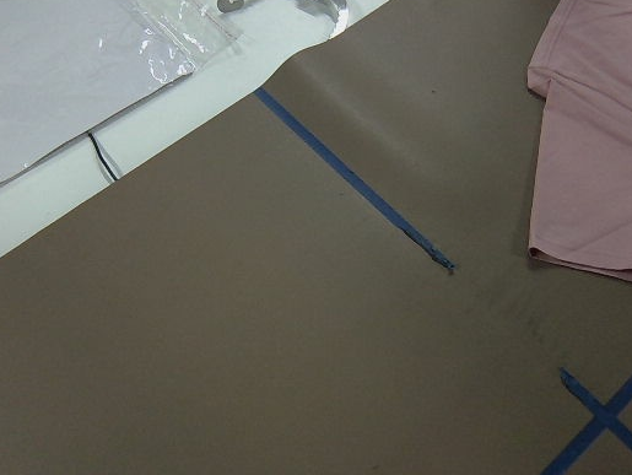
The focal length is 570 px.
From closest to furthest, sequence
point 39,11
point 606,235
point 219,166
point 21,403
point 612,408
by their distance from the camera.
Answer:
point 612,408
point 21,403
point 606,235
point 219,166
point 39,11

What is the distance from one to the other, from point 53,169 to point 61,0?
267mm

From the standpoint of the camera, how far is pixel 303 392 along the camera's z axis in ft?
1.35

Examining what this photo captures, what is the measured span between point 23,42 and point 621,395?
0.76 m

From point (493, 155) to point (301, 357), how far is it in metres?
0.24

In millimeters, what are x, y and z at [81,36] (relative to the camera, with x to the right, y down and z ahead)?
(-297, -255, 730)

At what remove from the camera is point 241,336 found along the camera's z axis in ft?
1.42

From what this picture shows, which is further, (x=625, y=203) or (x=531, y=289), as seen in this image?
(x=625, y=203)

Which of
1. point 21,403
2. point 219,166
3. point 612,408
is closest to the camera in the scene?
point 612,408

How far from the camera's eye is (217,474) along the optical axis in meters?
0.39

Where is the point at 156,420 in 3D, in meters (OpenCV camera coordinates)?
(-0.114, 0.131, 0.408)

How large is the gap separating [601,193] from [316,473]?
12.64 inches

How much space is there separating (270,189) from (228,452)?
0.703 feet

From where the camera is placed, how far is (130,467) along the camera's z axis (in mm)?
395

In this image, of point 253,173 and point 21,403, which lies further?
point 253,173

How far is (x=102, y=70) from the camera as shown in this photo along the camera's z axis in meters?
0.70

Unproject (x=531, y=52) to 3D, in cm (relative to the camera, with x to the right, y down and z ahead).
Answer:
(20.8, -17.9, 54.8)

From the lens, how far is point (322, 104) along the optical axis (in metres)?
0.53

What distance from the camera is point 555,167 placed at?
48.7cm

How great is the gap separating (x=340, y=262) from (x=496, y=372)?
143 millimetres

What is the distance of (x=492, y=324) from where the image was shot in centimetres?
42.5

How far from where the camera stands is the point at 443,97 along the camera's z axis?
20.80 inches

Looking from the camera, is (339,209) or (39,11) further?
(39,11)
